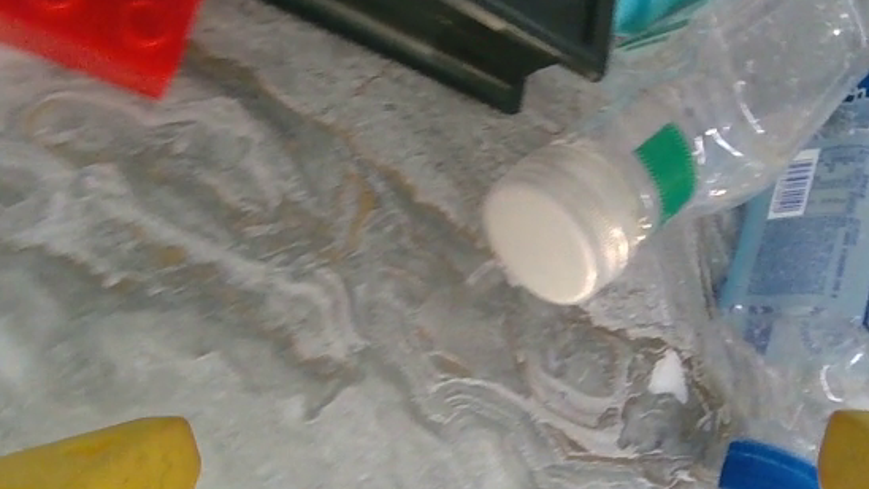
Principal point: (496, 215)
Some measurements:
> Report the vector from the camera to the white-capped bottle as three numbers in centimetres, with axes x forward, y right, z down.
(17.7, 5.7, -1.8)
